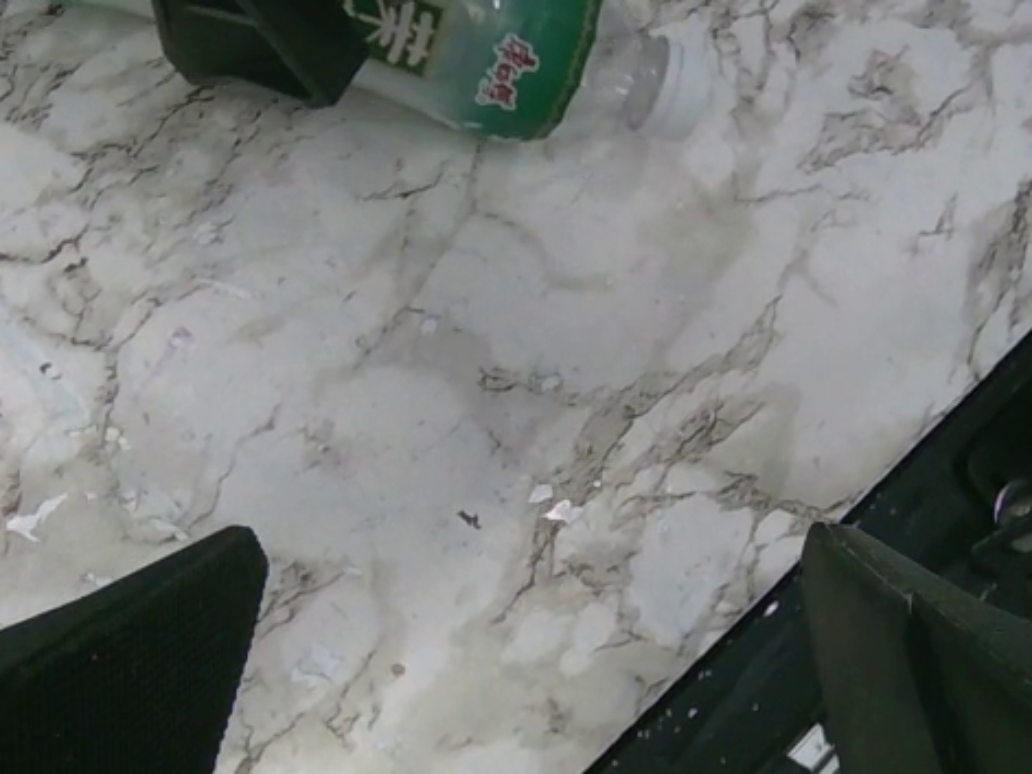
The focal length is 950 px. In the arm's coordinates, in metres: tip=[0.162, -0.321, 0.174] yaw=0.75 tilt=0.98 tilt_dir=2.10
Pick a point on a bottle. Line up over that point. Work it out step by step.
Bottle: pixel (511, 53)
Going straight down, the gripper lands at: (385, 519)
Offset right in the picture ≈ 0.026 m
Offset up in the picture ≈ 0.134 m
Picture right, in the arm's axes = (cos(yaw), sin(yaw)) = (cos(0.75), sin(0.75)) = (0.732, 0.682)
Picture up, in the arm's axes = (-sin(yaw), cos(yaw)) = (-0.682, 0.732)
Move = offset right × picture right + offset up × picture up = 0.026 × (0.732, 0.682) + 0.134 × (-0.682, 0.732) = (-0.072, 0.116) m
Target = tip + move = (0.162, -0.321) + (-0.072, 0.116) = (0.090, -0.205) m
Distance to move = √((-0.072)² + 0.116²) = 0.137 m
Lined up before the move (within 0.02 m)? 0.137 ≥ 0.02, so no
